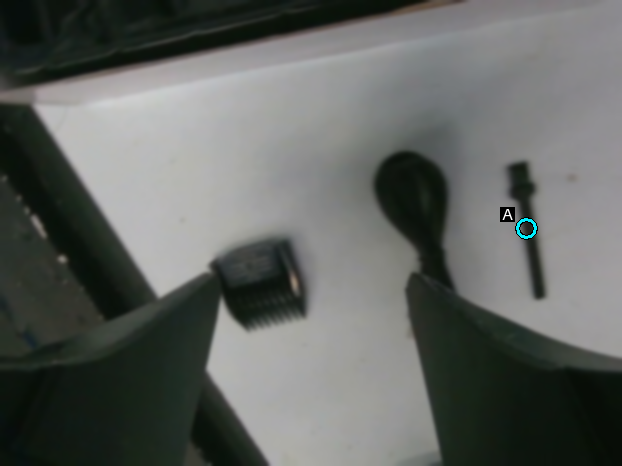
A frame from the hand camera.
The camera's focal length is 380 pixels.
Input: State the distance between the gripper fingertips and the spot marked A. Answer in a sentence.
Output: The gap is 0.131 metres.
